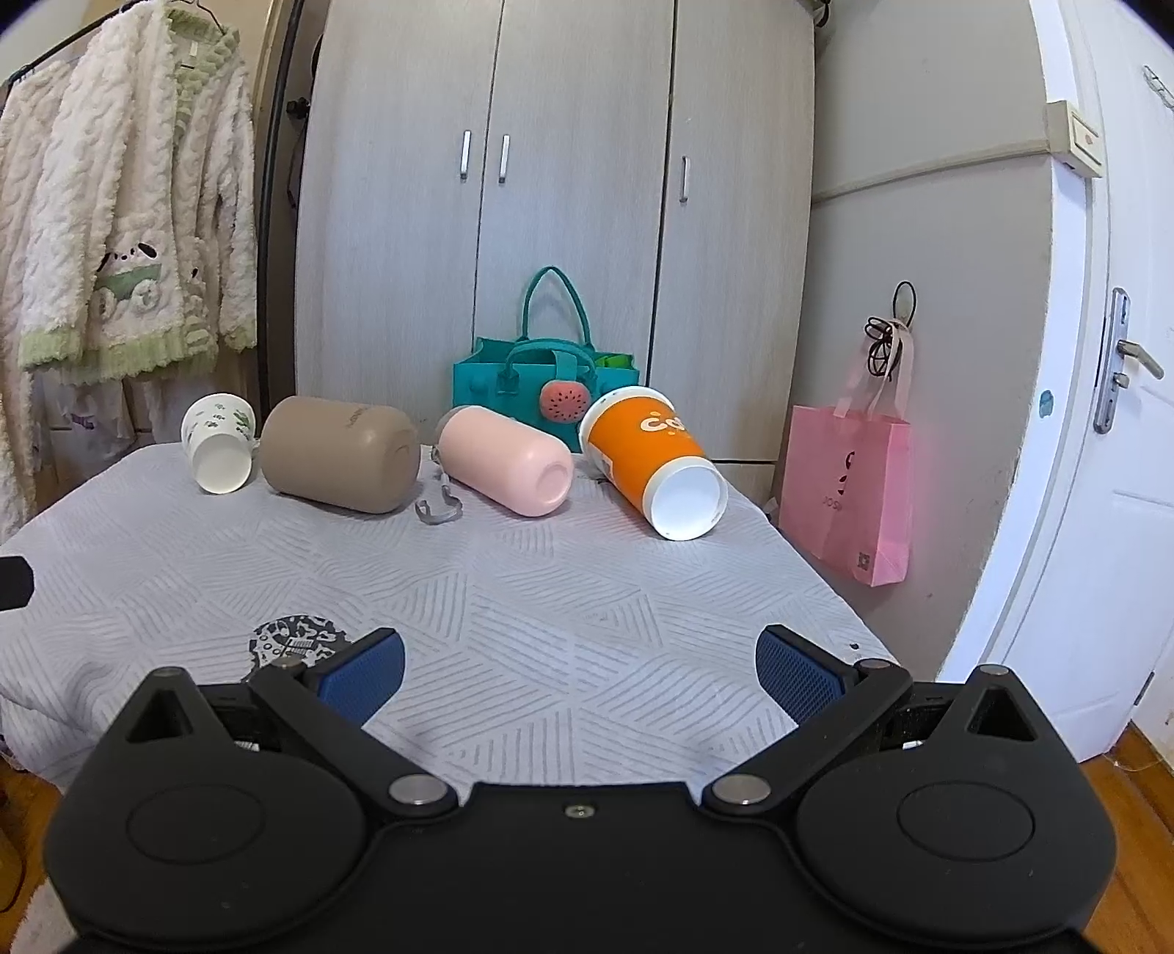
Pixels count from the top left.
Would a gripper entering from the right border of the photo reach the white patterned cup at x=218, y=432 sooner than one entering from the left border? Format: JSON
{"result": "no"}
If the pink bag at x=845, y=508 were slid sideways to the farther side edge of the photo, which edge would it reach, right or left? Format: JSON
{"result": "left"}
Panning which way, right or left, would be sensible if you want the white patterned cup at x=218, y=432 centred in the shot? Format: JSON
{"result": "left"}
